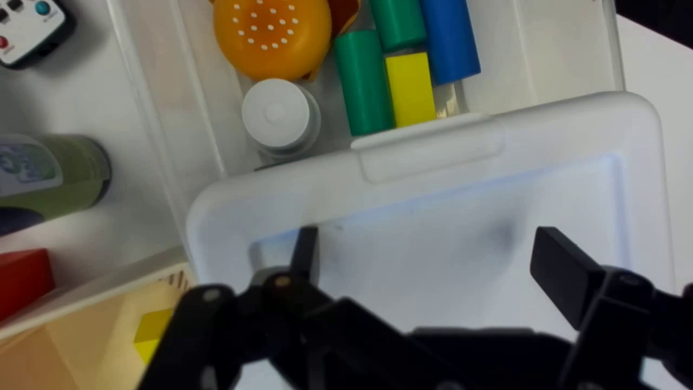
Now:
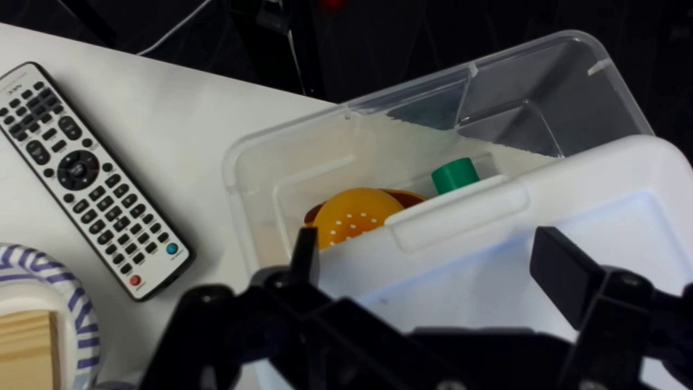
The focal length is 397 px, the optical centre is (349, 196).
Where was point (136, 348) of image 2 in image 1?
[19, 123]
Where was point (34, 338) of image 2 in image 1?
out of view
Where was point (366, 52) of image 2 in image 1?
out of view
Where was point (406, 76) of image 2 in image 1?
out of view
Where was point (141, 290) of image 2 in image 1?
[10, 54]
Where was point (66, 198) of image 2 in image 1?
out of view
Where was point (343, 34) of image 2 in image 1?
out of view
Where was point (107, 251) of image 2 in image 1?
out of view
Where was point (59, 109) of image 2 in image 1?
out of view
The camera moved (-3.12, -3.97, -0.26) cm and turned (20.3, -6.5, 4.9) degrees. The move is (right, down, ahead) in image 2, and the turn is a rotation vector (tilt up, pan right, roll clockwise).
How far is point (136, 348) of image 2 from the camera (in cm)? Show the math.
Match in image 1: (19, 123)
Lens distortion: small
Without the rotation = (19, 123) rotated by (-20.3, 6.5, -4.9) degrees = (87, 290)
Disparity in y = 290 − 348 = -58 px
Pixels from centre = 290 − 196 = 94 px
Depth = (focal length × move down − pixels from centre × move ahead) ÷ disparity = (397 × (-3.97) − 94 × (-0.26)) ÷ (-58) = (-1576.09 − (-24.44)) ÷ (-58) = -1551.65 ÷ (-58) = 26.8 cm
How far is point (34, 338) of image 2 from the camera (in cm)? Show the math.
Match in image 1: out of view, so can't triangulate
Depth by eye ≈ 26.2 cm
